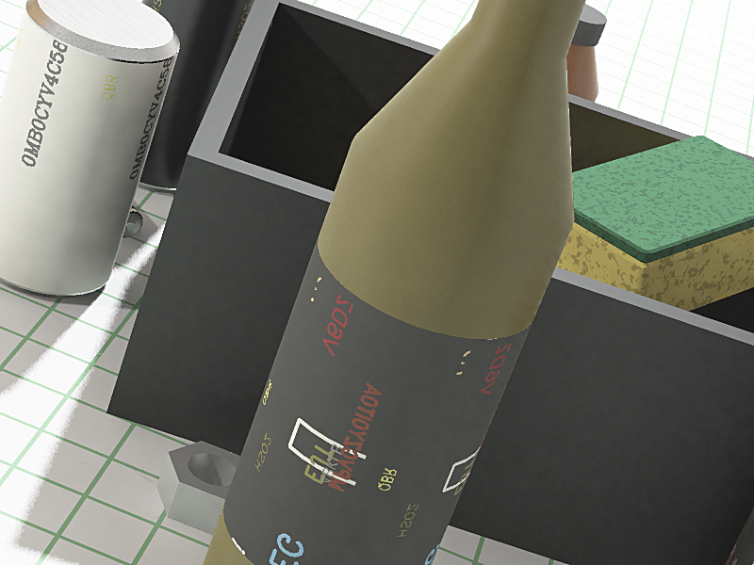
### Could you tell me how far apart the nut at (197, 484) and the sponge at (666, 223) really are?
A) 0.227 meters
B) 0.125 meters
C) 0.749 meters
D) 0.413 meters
A)

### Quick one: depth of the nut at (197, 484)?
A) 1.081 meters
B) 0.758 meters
B)

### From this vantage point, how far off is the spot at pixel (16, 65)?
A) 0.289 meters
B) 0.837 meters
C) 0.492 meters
B)

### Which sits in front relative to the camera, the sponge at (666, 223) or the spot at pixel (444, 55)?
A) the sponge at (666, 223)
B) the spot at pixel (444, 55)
B)

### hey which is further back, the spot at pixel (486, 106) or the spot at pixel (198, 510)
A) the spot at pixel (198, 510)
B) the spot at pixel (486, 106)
A)

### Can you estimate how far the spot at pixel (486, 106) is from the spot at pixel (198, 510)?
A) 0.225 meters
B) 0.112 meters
A)

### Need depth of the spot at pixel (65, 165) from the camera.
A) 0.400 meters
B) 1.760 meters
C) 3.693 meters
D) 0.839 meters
D)

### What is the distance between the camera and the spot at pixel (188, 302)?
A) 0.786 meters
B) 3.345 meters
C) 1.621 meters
A)

